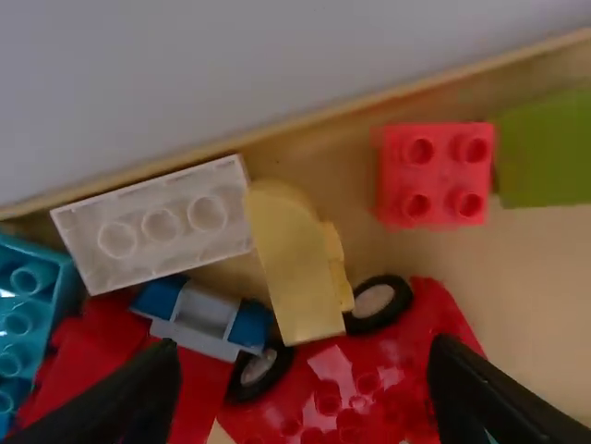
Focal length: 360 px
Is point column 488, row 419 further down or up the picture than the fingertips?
In the picture, point column 488, row 419 appears further down.
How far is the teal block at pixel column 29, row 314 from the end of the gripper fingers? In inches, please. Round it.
My estimate: 4 in.
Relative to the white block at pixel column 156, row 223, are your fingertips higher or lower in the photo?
The fingertips are lower in the photo.
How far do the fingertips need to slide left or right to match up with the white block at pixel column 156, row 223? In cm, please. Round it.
It's 5 cm to the left.
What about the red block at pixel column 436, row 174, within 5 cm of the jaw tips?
No.
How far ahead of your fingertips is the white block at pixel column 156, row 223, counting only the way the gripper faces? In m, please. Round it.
0.04 m or so.
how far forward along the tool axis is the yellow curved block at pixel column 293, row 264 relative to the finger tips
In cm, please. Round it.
2 cm in the pointing direction.
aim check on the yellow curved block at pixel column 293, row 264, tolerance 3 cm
Yes.
